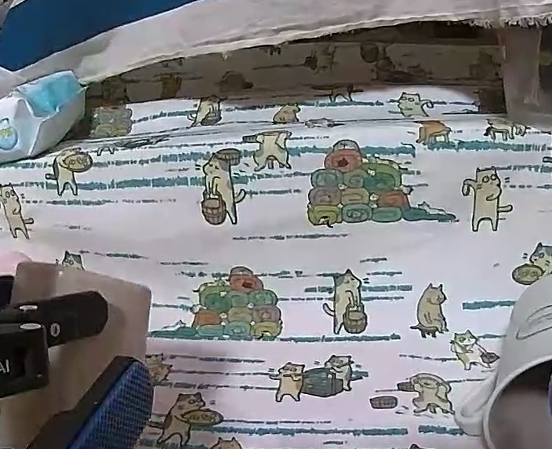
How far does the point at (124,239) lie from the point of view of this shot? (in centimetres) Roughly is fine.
around 38 cm
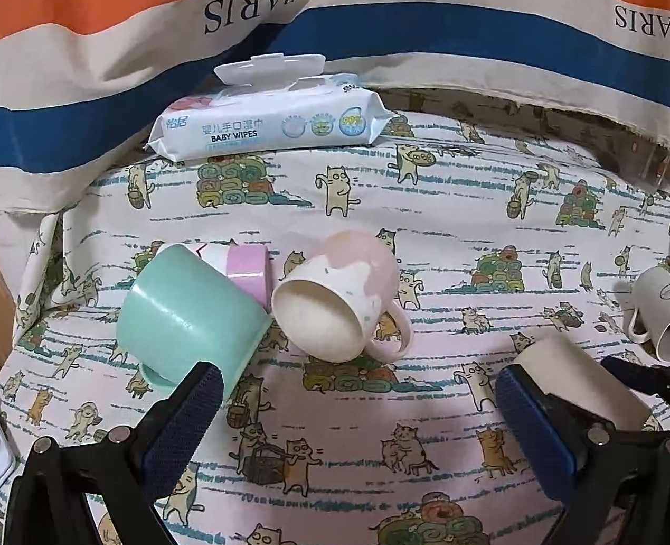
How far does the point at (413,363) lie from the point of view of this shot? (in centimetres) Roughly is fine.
around 26 cm
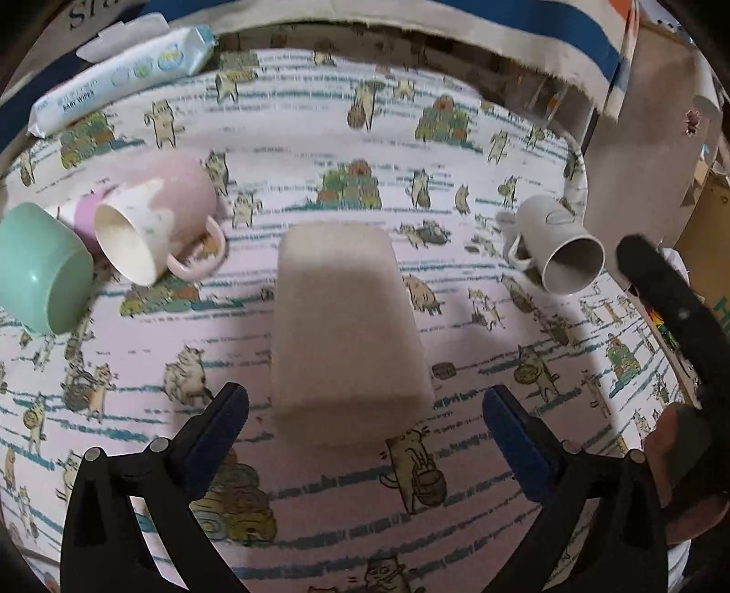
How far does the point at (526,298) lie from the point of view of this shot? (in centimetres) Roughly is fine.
around 24 cm
